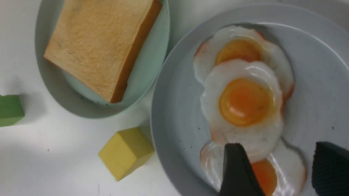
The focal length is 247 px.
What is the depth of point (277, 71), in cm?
20.5
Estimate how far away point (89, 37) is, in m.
0.277
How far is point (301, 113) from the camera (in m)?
0.204
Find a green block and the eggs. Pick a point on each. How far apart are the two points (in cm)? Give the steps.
Green block: pixel (9, 110), depth ≈ 33.8 cm
Eggs: pixel (245, 101), depth ≈ 20.1 cm
Gap across the image ≈ 28.6 cm
Depth gap = 33.8 - 20.1 = 13.7 cm
Straight-line distance = √(gap across the image² + depth gap²) = √(28.6² + 13.7²) = 31.7 cm
